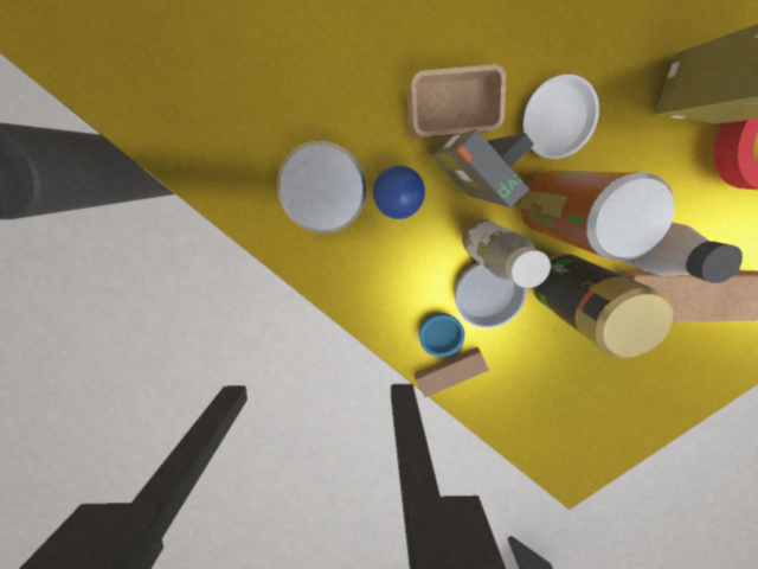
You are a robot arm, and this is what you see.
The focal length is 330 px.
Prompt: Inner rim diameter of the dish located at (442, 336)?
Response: 46 mm

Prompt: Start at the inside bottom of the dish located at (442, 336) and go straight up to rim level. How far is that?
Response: 12 mm

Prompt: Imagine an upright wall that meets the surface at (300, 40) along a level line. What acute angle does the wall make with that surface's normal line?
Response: 0 degrees

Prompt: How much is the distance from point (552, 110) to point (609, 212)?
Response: 146 mm

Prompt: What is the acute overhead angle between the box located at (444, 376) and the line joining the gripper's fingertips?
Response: 26 degrees

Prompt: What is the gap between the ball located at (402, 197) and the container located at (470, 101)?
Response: 28 mm

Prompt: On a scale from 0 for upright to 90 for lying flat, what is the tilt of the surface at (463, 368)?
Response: 89 degrees

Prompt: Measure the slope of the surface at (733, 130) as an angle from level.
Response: 90 degrees

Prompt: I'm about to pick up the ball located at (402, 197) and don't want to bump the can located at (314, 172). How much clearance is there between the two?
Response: 6 mm

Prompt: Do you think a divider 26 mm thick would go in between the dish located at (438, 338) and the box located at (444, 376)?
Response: no

